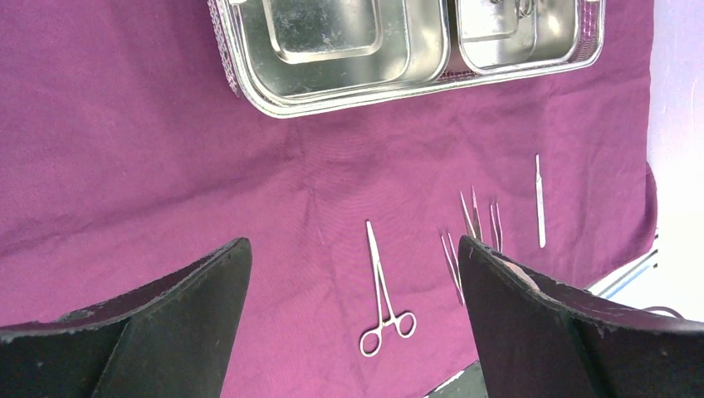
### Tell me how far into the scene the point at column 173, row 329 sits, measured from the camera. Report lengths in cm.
approx. 8.6 centimetres

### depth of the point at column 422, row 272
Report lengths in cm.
approx. 37.4 centimetres

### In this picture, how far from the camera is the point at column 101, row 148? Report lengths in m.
approx. 0.227 metres

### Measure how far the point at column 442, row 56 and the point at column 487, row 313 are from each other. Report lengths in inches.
approx. 8.7 inches

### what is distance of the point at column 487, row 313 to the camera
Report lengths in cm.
approx. 11.4 centimetres

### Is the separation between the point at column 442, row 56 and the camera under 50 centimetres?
yes

